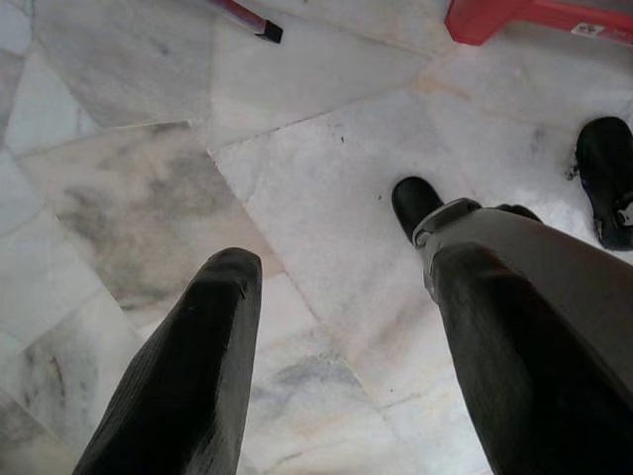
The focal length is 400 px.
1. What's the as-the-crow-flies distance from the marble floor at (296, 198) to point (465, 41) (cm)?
33.2
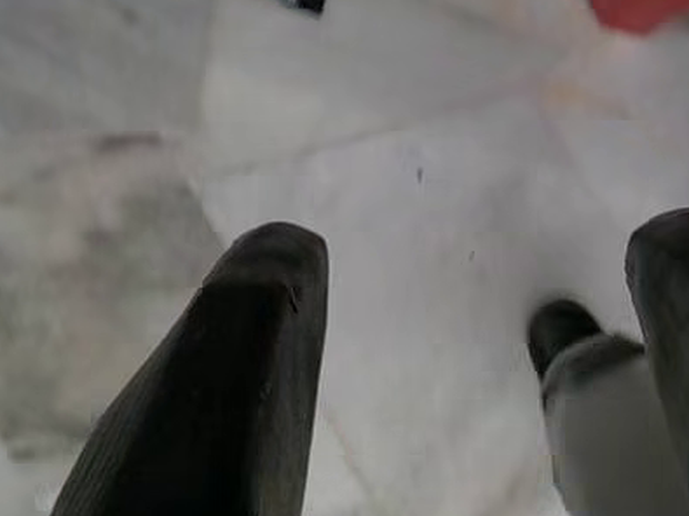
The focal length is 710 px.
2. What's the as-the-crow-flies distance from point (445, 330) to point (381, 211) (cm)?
12.2
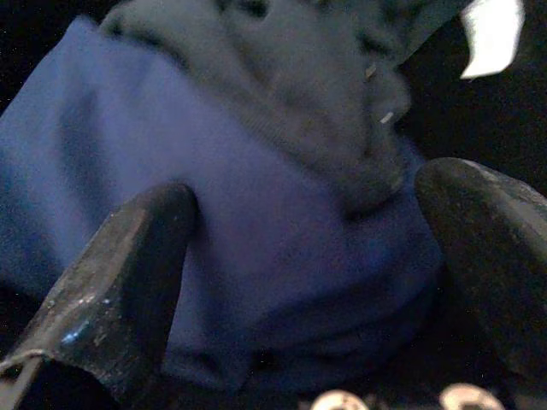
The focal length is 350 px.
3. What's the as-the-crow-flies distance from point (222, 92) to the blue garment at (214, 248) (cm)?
5.4
